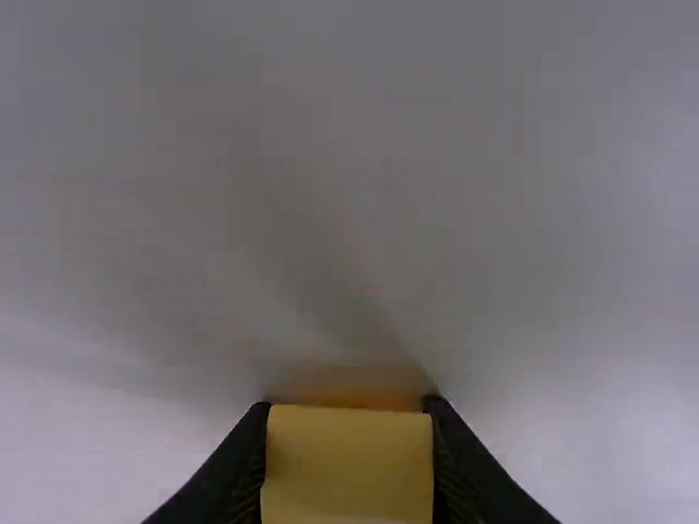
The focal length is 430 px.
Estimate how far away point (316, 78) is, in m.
0.066
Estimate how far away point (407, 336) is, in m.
0.098
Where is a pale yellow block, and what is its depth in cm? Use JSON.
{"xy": [321, 469], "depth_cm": 6.3}
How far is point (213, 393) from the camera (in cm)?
11.0
